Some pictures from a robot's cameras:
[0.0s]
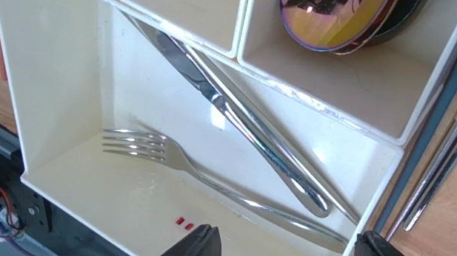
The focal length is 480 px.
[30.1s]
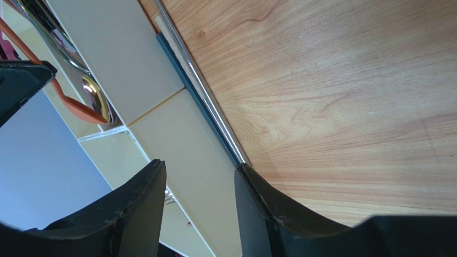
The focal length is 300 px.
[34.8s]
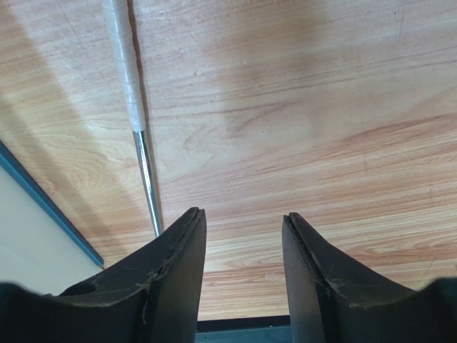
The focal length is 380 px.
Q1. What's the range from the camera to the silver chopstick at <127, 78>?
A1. 15.3 cm

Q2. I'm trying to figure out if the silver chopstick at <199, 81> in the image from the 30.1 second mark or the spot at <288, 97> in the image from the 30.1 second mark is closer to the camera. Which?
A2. The spot at <288, 97> in the image from the 30.1 second mark

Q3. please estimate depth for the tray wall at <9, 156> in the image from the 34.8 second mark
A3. 19.0 cm

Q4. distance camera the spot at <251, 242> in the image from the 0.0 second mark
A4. 32.9 cm

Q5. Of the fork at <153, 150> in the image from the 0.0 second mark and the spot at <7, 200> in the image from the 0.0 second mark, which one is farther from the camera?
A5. The spot at <7, 200> in the image from the 0.0 second mark

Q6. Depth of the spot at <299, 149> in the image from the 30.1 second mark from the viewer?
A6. 23.4 cm

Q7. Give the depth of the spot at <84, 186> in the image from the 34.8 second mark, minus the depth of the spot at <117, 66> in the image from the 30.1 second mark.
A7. -3.7 cm

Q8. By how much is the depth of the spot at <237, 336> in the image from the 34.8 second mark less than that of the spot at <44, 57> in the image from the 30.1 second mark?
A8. 8.0 cm

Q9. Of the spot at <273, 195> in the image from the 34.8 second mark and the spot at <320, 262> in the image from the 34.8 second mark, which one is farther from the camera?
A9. The spot at <273, 195> in the image from the 34.8 second mark

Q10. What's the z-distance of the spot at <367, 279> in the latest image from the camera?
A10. 7.9 cm

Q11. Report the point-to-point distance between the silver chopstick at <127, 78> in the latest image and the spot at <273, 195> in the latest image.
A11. 9.1 cm

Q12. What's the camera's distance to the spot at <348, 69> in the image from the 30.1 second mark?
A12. 17.2 cm

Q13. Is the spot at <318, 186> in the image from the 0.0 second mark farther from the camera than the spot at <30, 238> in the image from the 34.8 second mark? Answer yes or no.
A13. Yes

